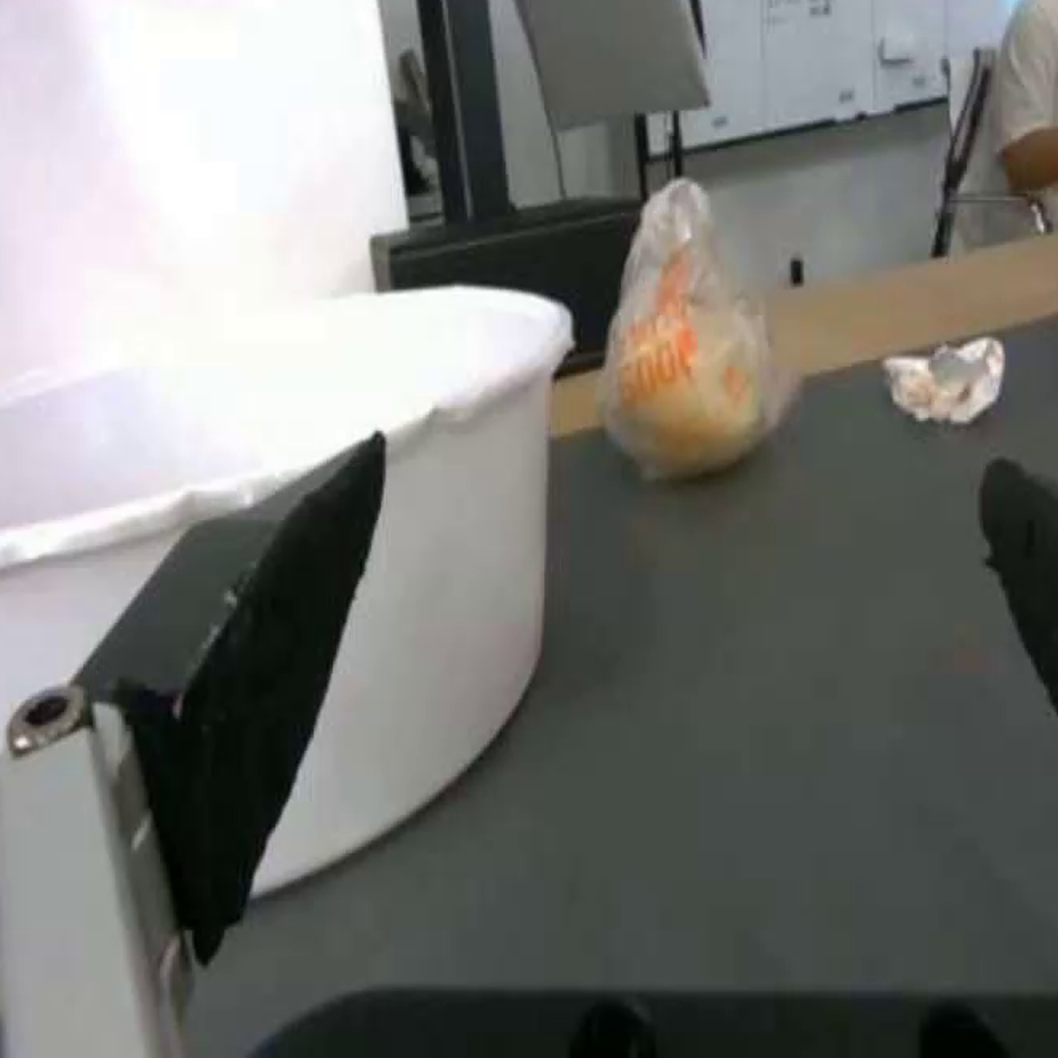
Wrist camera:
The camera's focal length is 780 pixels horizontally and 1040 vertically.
The takeout bag at (693,388) is approximately 0.085 meters in width.
Based on the photo, the length of the white tissue at (954,383) is estimated at 0.057 meters.
The white tissue at (954,383) lies at roughly 0.410 meters from the camera.
